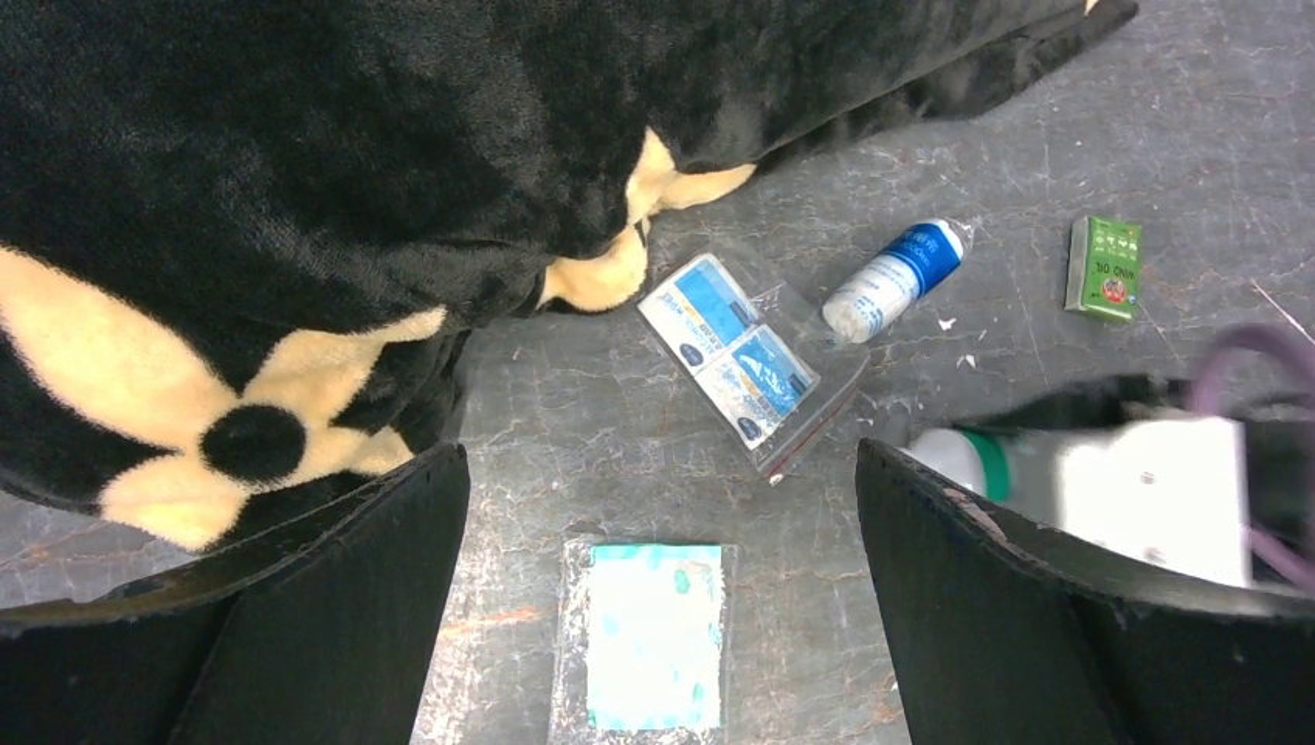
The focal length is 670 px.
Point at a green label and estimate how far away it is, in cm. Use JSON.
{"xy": [1111, 236], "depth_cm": 38.9}
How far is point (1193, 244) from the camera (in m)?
0.417
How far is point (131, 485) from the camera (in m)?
0.221
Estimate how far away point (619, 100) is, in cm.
25.2
